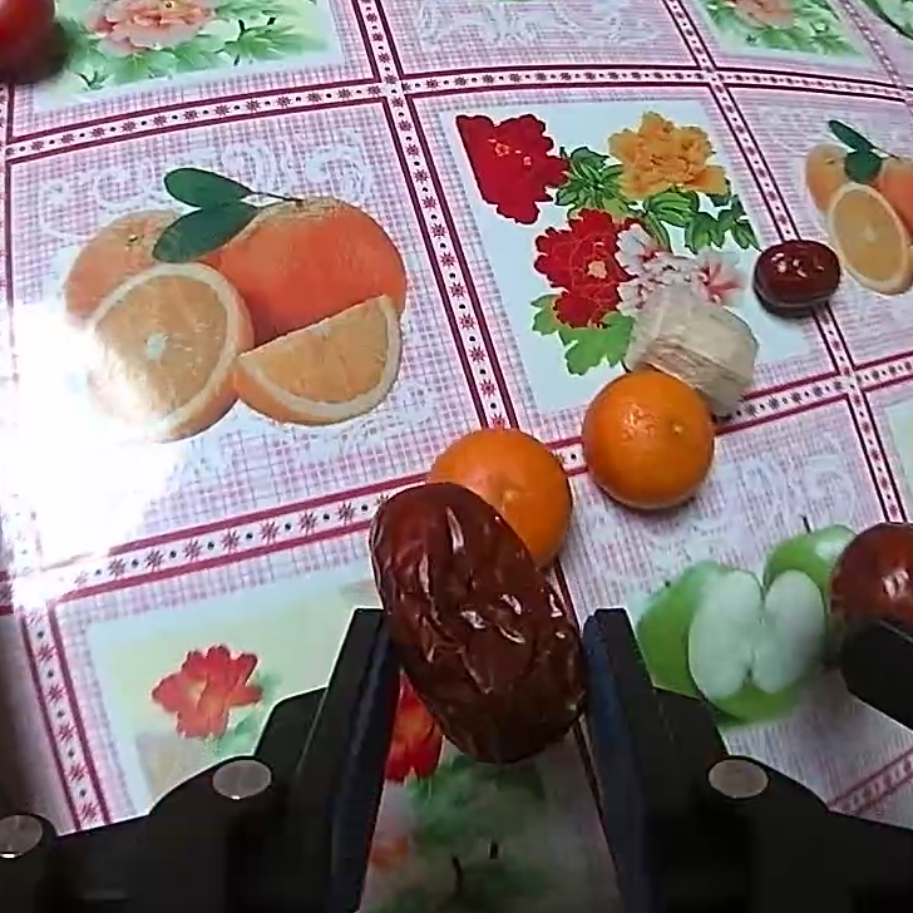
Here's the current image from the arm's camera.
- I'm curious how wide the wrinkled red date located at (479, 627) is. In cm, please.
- 2.5cm
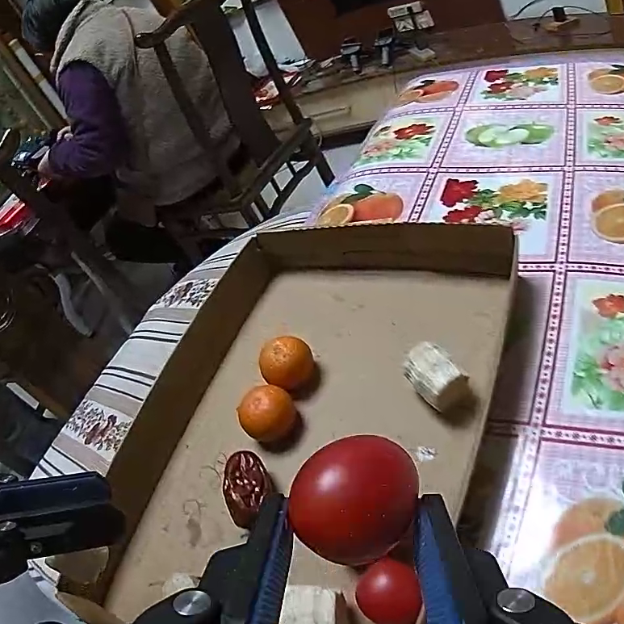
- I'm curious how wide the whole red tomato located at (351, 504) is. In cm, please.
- 2.8cm
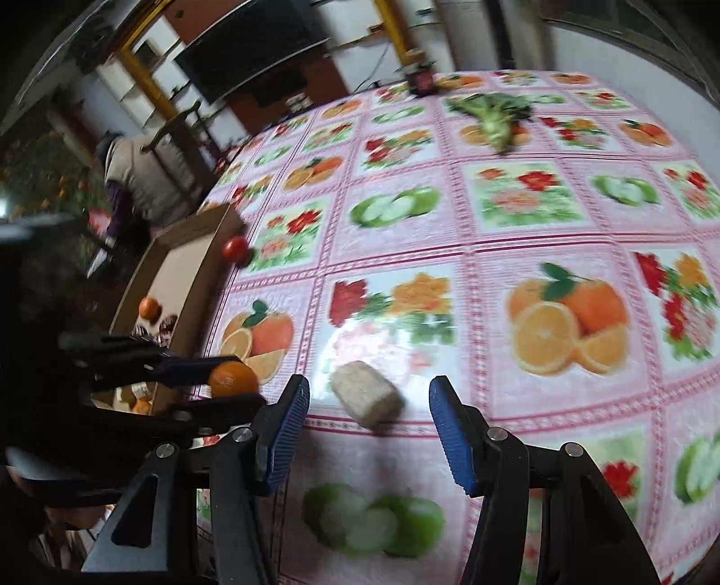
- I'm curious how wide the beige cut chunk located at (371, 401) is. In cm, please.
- 2.7cm
